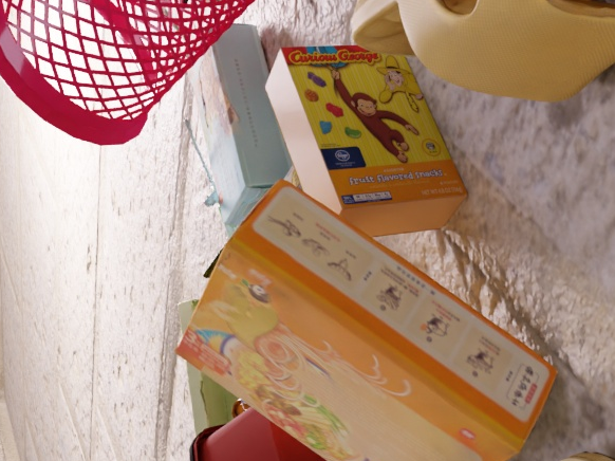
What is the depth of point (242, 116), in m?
0.852
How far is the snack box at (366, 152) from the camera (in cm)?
63.4
